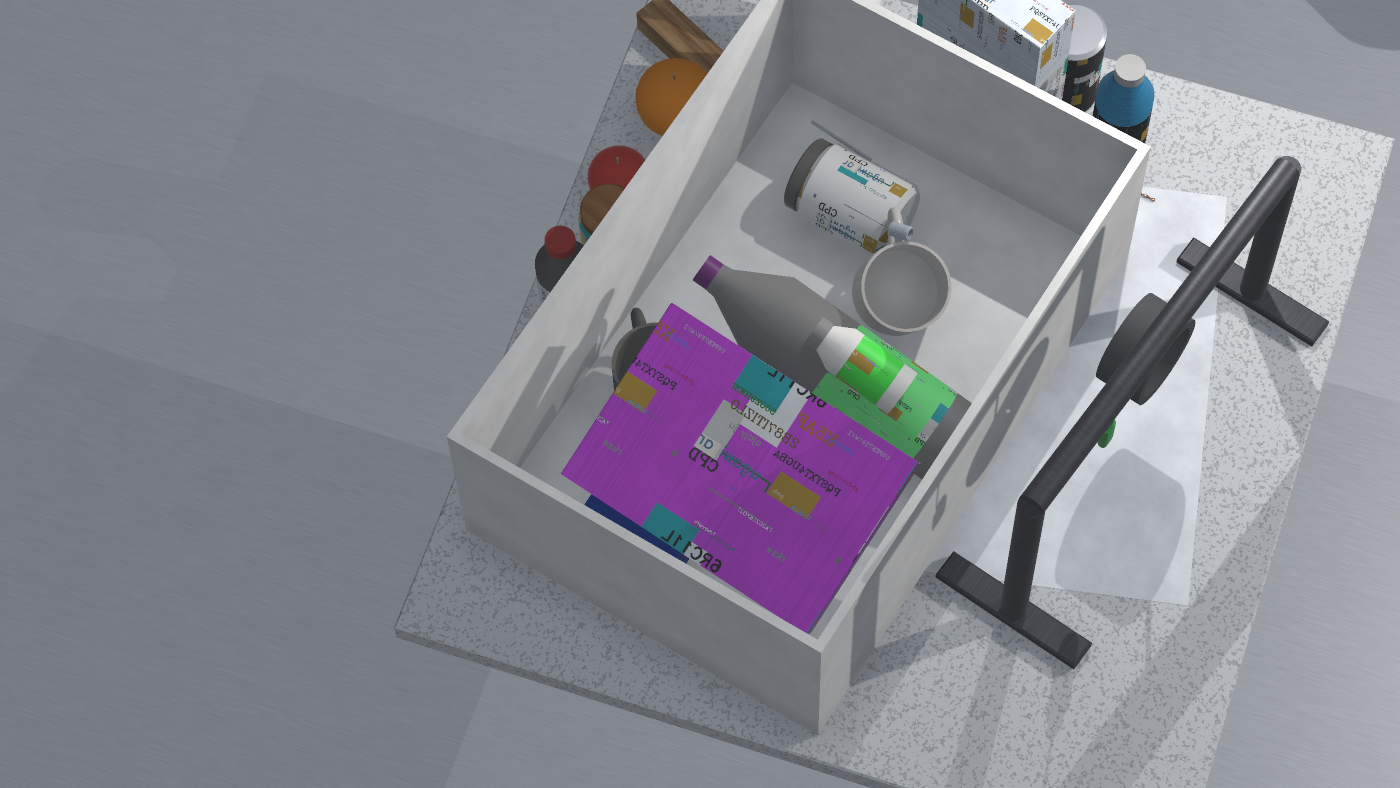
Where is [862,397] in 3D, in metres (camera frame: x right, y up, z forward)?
(0.155, -0.003, 3.244)

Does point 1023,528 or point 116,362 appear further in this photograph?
point 116,362

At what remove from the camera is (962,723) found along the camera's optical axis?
3219 mm

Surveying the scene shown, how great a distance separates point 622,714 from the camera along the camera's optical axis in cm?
389.3

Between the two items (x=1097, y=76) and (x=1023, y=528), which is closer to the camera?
(x=1023, y=528)

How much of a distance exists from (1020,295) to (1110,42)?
3.071ft

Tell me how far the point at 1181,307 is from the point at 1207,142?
431 millimetres

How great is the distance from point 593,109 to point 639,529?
1106 millimetres

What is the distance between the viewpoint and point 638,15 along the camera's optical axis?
11.544ft

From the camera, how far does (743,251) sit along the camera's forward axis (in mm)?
3431

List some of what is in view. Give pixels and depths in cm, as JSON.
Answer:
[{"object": "bottle", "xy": [861, 364], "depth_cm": 319.4}]

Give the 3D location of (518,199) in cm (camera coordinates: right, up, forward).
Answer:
(-22.2, 23.8, 417.7)

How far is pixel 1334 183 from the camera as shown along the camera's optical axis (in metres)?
3.45

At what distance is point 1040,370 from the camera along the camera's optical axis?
130.05 inches

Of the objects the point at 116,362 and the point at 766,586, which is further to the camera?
the point at 116,362

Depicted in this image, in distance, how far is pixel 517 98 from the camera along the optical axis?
4.24m

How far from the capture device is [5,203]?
4189 millimetres

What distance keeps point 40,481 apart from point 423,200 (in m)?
0.58
